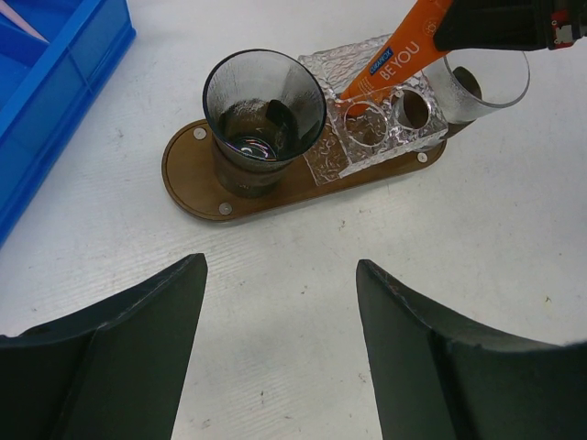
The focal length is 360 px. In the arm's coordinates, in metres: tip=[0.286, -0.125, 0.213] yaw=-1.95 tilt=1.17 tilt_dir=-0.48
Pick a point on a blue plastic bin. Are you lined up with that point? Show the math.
Blue plastic bin: at (51, 82)
Spot straight below the gripper: (237, 296)
Offset right in the picture ≈ -0.158 m
Offset up in the picture ≈ 0.154 m
Picture right, in the arm's axes = (cos(yaw), sin(yaw)) = (cos(-1.95), sin(-1.95)) = (-0.370, -0.929)
Picture up, in the arm's axes = (-sin(yaw), cos(yaw)) = (0.929, -0.370)
Move = offset right · picture right + offset up · picture up = -0.158 · (-0.370, -0.929) + 0.154 · (0.929, -0.370) = (0.202, 0.090) m
Target = tip + move = (0.286, -0.125) + (0.202, 0.090) = (0.488, -0.035) m
Distance to move = √(0.202² + 0.090²) = 0.221 m
Lined up (within 0.02 m)? 0.221 ≥ 0.02, so no
